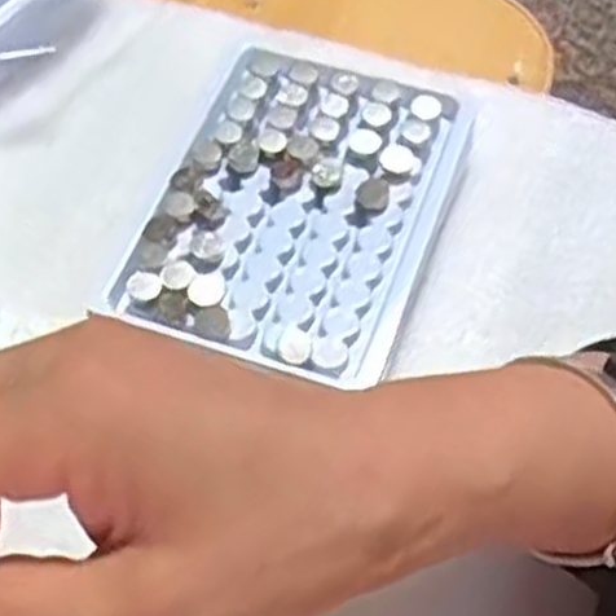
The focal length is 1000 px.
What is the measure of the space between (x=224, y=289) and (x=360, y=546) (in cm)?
13.5

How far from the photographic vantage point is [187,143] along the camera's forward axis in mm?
353

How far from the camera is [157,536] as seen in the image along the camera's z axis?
0.195m

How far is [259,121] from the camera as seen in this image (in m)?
0.361

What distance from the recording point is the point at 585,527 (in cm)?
24.5

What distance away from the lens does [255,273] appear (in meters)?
0.331

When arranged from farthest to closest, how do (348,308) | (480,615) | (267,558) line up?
(348,308), (480,615), (267,558)

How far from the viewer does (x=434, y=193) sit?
0.356 meters

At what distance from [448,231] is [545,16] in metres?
1.315

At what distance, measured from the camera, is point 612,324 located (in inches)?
13.99

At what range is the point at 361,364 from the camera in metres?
0.311

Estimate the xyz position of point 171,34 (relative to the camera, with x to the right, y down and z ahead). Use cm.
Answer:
(-5.5, -11.0, 40.2)

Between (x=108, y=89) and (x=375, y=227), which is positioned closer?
(x=375, y=227)

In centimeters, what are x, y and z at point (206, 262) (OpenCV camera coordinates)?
(-3.4, -1.5, 33.0)

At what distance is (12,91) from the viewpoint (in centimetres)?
39.2

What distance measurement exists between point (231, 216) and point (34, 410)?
16.2cm

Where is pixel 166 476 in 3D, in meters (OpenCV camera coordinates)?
(-0.027, 0.033, 0.192)

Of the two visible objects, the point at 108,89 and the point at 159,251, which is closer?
the point at 159,251

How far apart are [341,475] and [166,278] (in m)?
0.132

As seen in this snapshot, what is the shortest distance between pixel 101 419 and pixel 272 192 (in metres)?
0.173

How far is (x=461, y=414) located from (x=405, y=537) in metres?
0.034

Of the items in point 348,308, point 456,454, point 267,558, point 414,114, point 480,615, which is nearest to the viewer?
point 267,558

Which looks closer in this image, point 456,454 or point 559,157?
point 456,454
